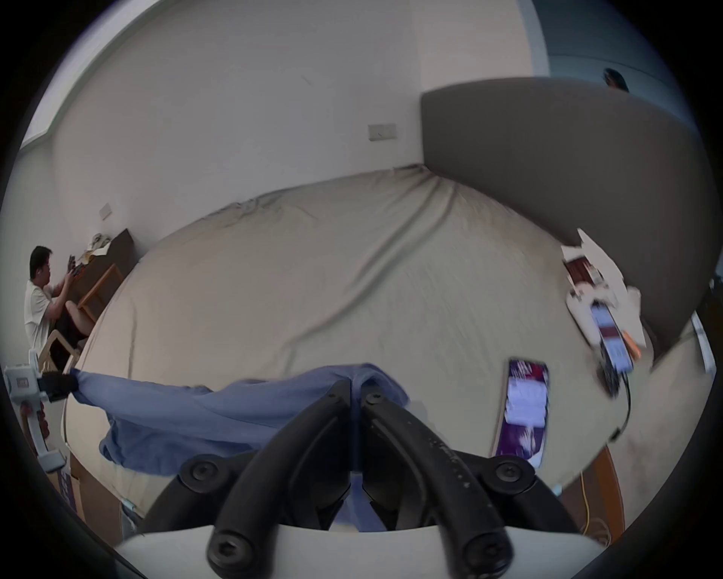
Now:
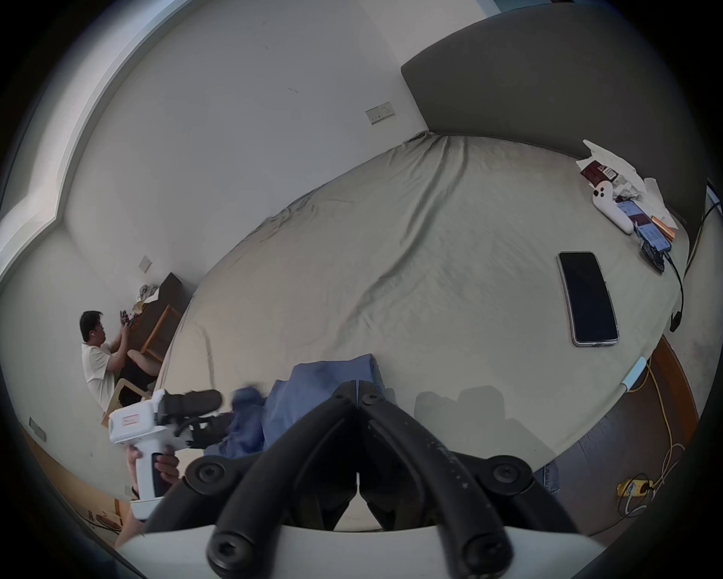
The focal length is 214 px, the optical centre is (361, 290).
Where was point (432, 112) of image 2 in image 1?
[433, 149]
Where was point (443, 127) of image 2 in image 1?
[438, 166]
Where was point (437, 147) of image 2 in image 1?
[424, 185]
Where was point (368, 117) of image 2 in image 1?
[368, 131]
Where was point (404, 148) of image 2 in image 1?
[392, 175]
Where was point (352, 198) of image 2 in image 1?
[319, 213]
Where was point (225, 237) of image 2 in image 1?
[188, 209]
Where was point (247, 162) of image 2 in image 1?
[234, 139]
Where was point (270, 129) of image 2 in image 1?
[268, 113]
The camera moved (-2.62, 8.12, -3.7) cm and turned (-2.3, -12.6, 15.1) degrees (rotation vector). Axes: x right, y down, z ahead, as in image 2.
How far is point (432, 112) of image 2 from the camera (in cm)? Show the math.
In image 1: (433, 149)
Lens distortion: too large to triangulate
Depth by eye: about 91.2 cm
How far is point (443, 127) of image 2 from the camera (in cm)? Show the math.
In image 1: (438, 166)
Lens distortion: too large to triangulate
Depth by eye: about 93.0 cm
